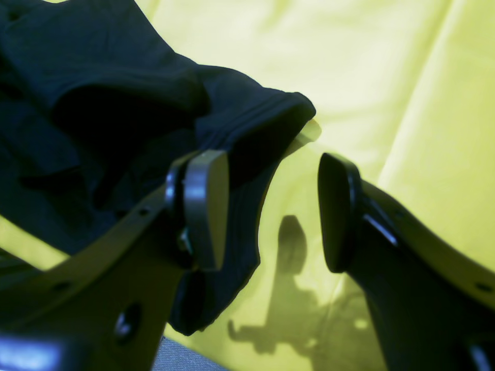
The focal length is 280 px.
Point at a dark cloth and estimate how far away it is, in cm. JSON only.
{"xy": [61, 158], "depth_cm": 25.8}
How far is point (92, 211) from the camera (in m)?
0.252
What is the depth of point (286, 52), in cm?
25.5
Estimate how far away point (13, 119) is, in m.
0.262
